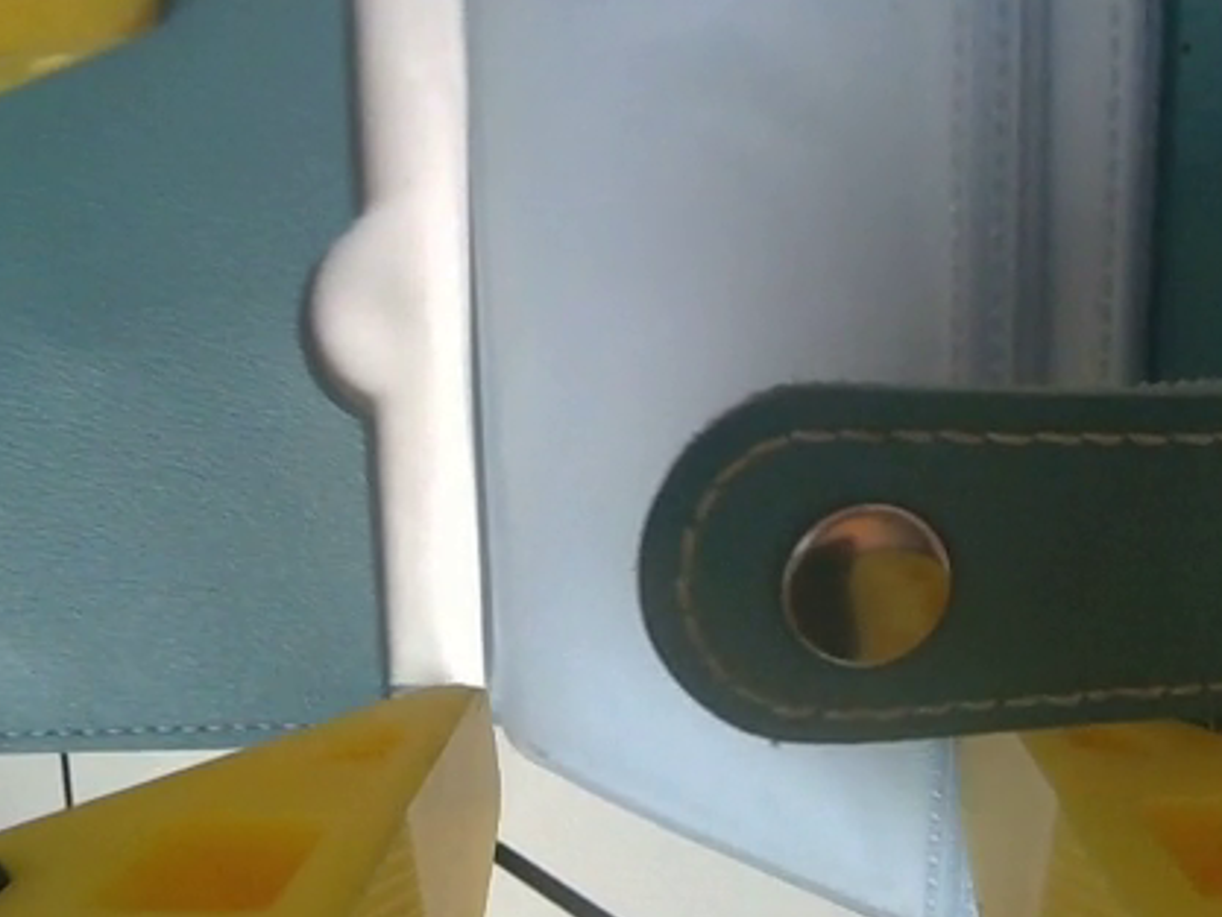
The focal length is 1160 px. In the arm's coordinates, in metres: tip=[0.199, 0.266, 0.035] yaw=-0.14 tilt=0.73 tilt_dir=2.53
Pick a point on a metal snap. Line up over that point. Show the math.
Metal snap: pixel (865, 584)
Where the gripper would land: (887, 634)
Offset right in the image ≈ 0.019 m
Offset up in the image ≈ 0.021 m
Image right, in the arm's axes = (cos(yaw), sin(yaw)) = (cos(-0.14), sin(-0.14)) = (0.990, -0.140)
Image up, in the arm's axes = (-sin(yaw), cos(yaw)) = (0.140, 0.990)
Move = offset right × image right + offset up × image up = 0.019 × (0.990, -0.140) + 0.021 × (0.140, 0.990) = (0.022, 0.018) m
New position = tip + move = (0.199, 0.266) + (0.022, 0.018) = (0.221, 0.284) m
Distance to move = √(0.022² + 0.018²) = 0.028 m
Lined up before moving (within 0.02 m)? 0.028 ≥ 0.02, so no
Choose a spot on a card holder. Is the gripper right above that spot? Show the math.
Card holder: pixel (734, 186)
Where the gripper would land: (887, 634)
Offset right in the image ≈ -0.006 m
Offset up in the image ≈ 0.044 m
Image right, in the arm's axes = (cos(yaw), sin(yaw)) = (cos(-0.14), sin(-0.14)) = (0.990, -0.140)
Image up, in the arm's axes = (-sin(yaw), cos(yaw)) = (0.140, 0.990)
Move = offset right × image right + offset up × image up = -0.006 × (0.990, -0.140) + 0.044 × (0.140, 0.990) = (0.000, 0.044) m
New position = tip + move = (0.199, 0.266) + (0.000, 0.044) = (0.199, 0.310) m
Distance to move = √(0.000² + 0.044²) = 0.044 m
Lined up (within 0.02 m)? 0.044 ≥ 0.02, so no
